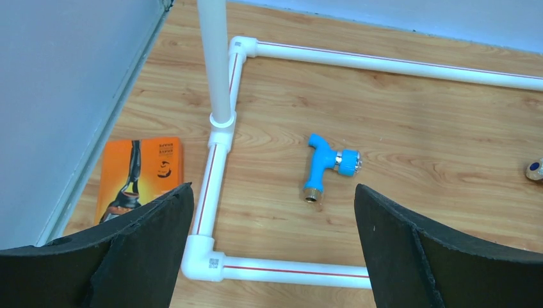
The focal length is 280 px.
[INFO] which nearer the spot at [389, 240] or the orange card at [137, 175]: The spot at [389, 240].
[INFO] estimated depth of the spot at [265, 25]: 0.566 metres.
[INFO] the spot at [239, 97] camera depth: 0.471 metres.
[INFO] the spot at [336, 31] depth from viewpoint: 0.577 metres.
[INFO] the spot at [90, 155] distance from viewpoint: 0.434 metres.
[INFO] distance from the spot at [336, 31] to the spot at [389, 240]: 0.563 metres.
[INFO] spatial distance the orange card at [137, 175] to the spot at [45, 151]: 0.128 metres.
[INFO] dist the spot at [265, 25] to the spot at [337, 201]: 0.388 metres.
